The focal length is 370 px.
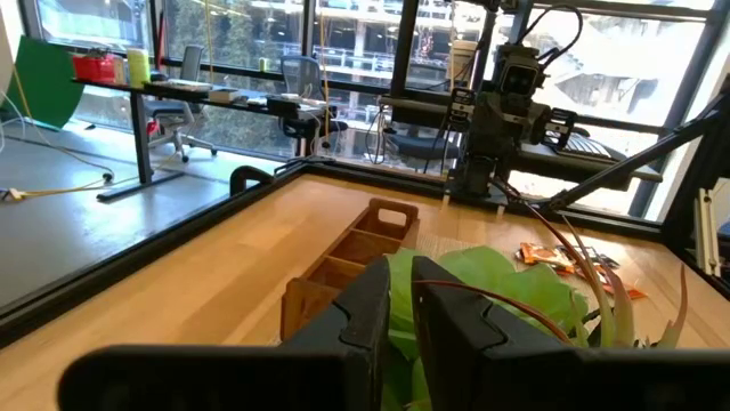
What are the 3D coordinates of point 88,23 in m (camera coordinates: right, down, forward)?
(-2.338, -1.550, 3.054)

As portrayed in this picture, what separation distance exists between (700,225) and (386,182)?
1.772 ft

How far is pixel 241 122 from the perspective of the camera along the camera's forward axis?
10.280 feet

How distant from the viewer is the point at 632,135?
2.757 meters

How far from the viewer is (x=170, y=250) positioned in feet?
1.386

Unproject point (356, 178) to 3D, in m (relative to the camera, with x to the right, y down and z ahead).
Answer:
(-0.025, -0.064, 0.782)

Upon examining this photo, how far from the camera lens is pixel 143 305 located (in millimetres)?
331

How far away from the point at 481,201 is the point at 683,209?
345mm

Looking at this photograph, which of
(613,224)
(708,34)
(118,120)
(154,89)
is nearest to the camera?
(613,224)

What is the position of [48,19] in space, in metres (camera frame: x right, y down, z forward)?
(-2.666, -1.575, 3.055)

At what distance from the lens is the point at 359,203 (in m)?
0.648

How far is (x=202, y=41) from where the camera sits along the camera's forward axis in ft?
9.965

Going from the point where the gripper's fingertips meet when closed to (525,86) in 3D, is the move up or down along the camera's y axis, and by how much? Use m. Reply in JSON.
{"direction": "up", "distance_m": 0.203}

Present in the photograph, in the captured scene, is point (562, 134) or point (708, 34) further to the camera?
point (708, 34)

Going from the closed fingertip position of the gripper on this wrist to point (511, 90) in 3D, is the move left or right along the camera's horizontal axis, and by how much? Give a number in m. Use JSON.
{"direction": "right", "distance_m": 0.208}

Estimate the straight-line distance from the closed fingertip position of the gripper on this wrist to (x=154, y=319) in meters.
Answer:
0.296

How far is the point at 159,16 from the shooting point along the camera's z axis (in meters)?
2.993

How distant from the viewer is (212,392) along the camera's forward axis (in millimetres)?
36

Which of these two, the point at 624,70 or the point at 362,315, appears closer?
the point at 362,315

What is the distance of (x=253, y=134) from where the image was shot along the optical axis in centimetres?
315.5

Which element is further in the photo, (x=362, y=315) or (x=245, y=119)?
(x=245, y=119)

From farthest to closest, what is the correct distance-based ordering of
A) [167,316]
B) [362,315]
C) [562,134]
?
1. [562,134]
2. [167,316]
3. [362,315]

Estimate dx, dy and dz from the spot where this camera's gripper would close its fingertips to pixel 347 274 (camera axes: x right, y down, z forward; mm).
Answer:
(-31, 48, 269)

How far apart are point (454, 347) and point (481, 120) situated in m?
0.525

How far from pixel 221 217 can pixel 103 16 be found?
11.801ft

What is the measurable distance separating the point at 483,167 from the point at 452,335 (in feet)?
2.216

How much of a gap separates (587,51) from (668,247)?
251.6 cm
